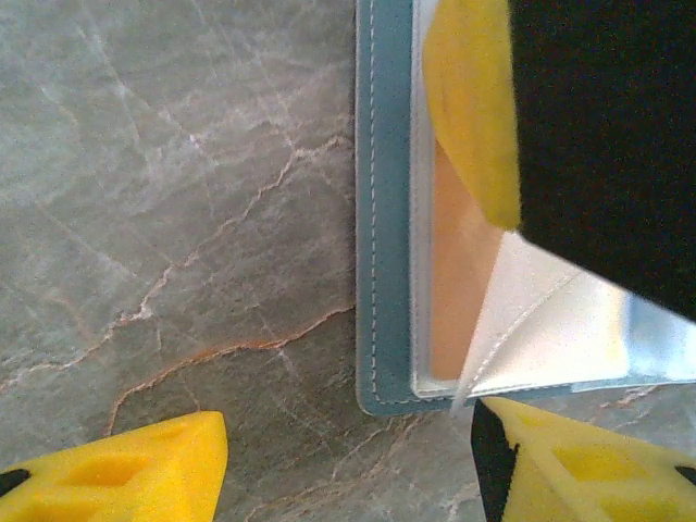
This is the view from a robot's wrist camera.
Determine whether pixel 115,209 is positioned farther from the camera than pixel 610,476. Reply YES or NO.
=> YES
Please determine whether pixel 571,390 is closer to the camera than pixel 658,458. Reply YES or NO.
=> NO
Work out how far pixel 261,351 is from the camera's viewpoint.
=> 3.9 in
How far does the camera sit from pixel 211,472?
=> 3.4 in
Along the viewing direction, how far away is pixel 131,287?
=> 3.7 in
